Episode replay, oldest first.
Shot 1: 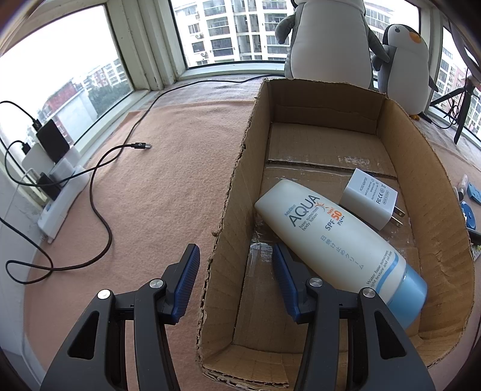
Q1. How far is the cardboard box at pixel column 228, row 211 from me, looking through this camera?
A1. About 8.9 cm

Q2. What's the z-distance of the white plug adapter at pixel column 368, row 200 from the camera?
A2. About 11.6 cm

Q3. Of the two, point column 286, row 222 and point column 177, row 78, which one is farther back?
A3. Point column 177, row 78

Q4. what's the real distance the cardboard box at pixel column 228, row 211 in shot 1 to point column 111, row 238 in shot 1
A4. About 14.7 cm

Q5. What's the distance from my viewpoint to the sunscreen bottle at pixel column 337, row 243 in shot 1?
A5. About 9.6 cm

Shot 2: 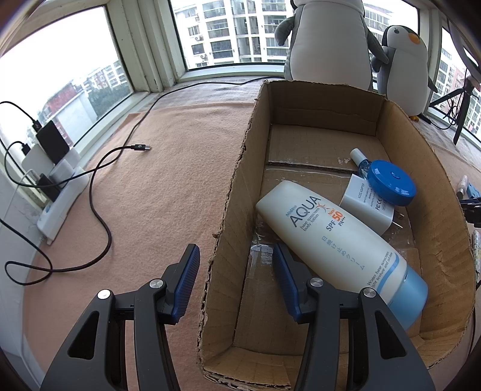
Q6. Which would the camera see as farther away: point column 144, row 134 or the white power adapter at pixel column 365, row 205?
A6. Point column 144, row 134

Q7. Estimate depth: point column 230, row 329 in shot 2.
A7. About 8.9 cm

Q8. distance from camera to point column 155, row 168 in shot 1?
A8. About 20.9 cm

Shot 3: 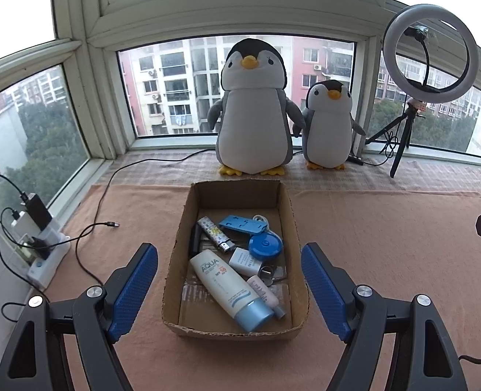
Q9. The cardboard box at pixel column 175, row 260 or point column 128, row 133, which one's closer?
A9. The cardboard box at pixel column 175, row 260

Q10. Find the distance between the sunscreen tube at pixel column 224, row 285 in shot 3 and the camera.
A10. About 28.4 cm

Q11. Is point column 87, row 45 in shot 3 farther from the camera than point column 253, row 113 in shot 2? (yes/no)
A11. Yes

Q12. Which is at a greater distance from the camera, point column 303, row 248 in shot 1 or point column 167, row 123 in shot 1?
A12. Point column 167, row 123 in shot 1

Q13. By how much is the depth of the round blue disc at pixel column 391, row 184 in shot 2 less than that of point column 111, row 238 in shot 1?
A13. 5.1 cm

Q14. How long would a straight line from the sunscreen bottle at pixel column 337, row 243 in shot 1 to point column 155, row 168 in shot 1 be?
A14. About 20.6 cm

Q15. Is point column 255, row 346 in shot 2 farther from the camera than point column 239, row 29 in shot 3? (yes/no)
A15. No

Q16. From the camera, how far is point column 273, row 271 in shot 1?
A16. About 12.0 cm

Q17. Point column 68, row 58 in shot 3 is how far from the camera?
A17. About 37.2 cm

